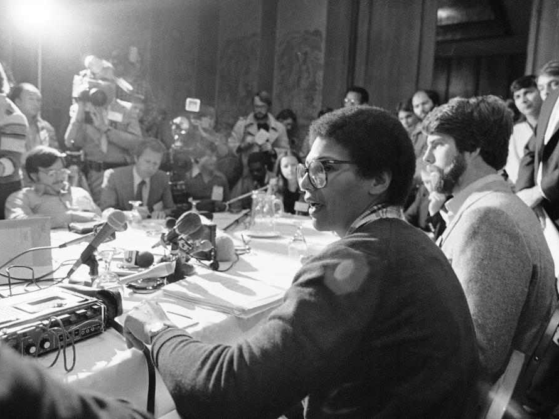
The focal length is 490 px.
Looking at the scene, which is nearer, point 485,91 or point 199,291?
point 199,291

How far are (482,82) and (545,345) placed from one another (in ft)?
36.1

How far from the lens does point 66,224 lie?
9.29ft

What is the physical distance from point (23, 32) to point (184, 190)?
2.73 meters

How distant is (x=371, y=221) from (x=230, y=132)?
7.43 m

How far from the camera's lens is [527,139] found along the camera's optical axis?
158 inches

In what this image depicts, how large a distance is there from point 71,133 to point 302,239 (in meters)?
3.01

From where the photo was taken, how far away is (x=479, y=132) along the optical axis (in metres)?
1.72

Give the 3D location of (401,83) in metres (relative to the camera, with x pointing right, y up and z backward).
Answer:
(1.82, 1.89, -7.31)

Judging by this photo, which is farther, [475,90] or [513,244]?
[475,90]

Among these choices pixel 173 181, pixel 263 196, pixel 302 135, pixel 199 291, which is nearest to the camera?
pixel 199 291

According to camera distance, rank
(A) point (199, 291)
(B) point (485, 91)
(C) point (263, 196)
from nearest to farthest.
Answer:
(A) point (199, 291), (C) point (263, 196), (B) point (485, 91)

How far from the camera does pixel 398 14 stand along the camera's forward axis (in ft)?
23.7

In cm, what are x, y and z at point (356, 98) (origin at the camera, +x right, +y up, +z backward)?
(89, 127, -561)

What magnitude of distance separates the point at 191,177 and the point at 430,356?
4.10m

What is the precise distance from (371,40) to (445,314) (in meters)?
7.16

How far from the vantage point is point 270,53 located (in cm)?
806

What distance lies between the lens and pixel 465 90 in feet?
36.5

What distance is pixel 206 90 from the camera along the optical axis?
8231 millimetres

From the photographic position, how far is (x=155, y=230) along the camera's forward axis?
9.12ft

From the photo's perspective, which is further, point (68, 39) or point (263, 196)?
point (68, 39)

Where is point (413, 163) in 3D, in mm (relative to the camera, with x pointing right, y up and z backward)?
(314, 108, -1144)

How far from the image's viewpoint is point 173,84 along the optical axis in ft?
24.9
